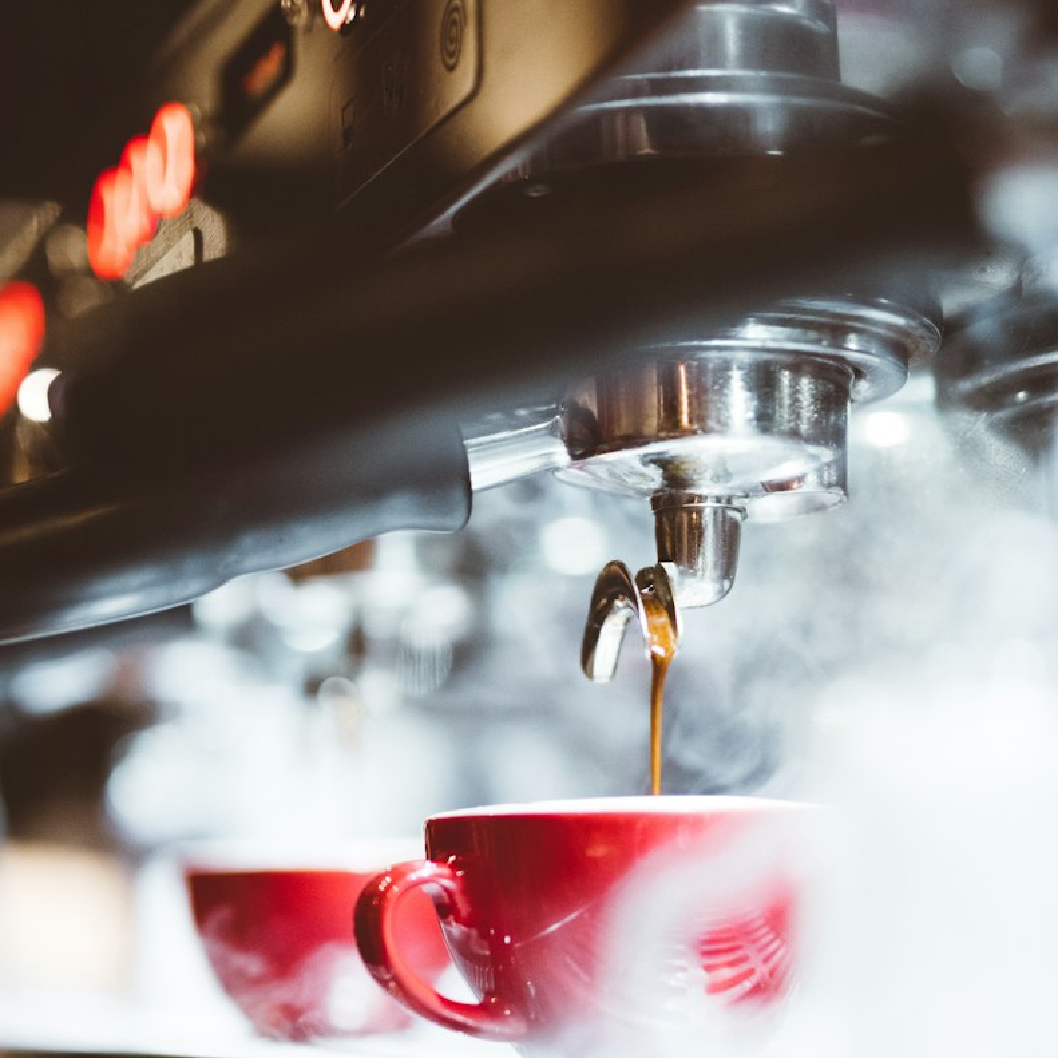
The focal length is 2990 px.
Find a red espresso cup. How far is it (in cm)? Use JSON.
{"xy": [593, 915], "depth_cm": 62.9}
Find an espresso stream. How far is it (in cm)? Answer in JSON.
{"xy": [660, 670], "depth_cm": 68.1}
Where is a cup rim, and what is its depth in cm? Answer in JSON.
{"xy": [629, 805], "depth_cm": 63.5}
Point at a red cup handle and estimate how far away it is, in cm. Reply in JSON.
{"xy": [407, 975], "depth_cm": 65.0}
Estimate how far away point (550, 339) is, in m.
0.551
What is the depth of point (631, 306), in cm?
53.8
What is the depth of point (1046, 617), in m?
0.793
